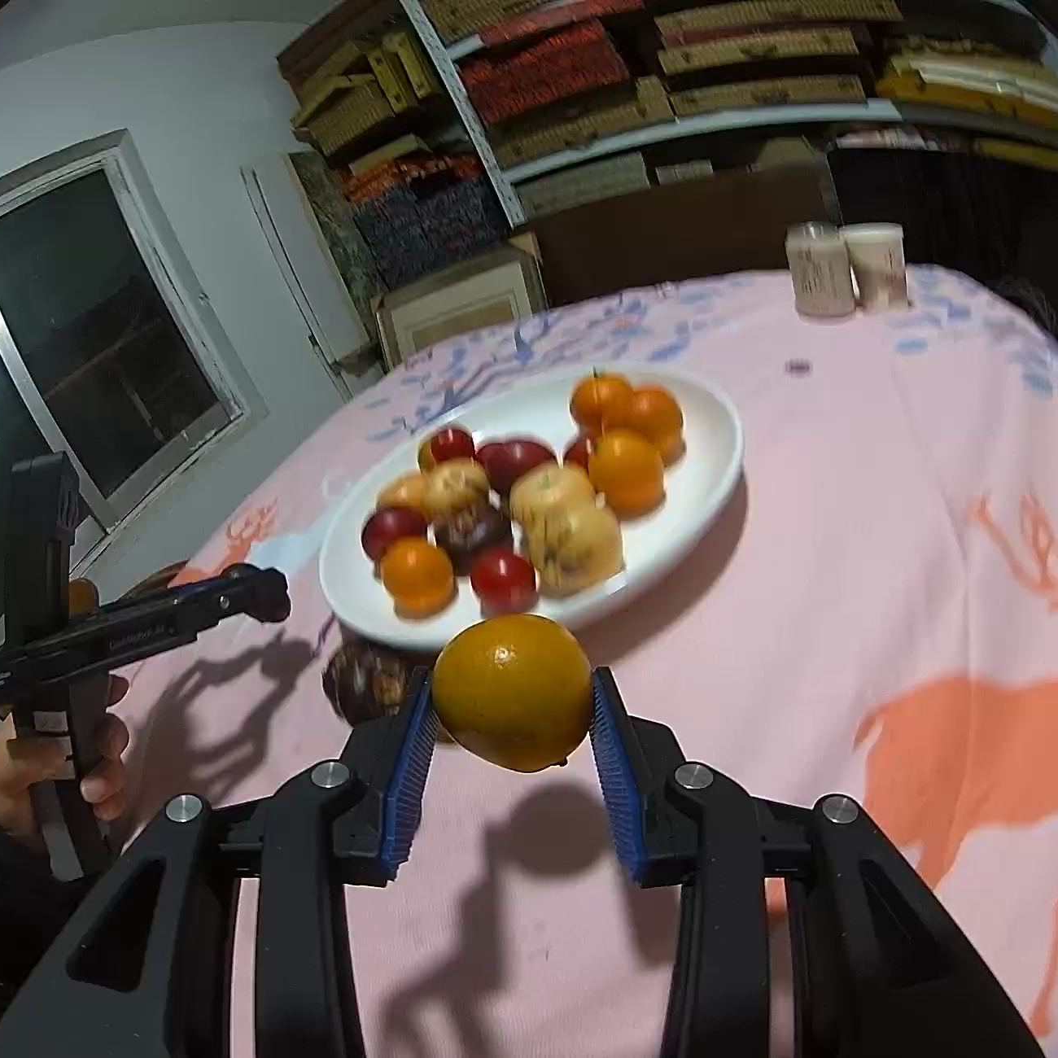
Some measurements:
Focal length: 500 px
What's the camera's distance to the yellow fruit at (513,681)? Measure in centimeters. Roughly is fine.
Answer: Depth: 10 cm.
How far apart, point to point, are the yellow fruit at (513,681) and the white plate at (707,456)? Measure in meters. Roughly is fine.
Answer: I get 0.20 m.
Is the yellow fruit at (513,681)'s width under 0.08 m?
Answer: yes
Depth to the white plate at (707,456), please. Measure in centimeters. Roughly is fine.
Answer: Close to 26 cm.
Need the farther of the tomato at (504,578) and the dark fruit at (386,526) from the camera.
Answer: The farther one is the dark fruit.
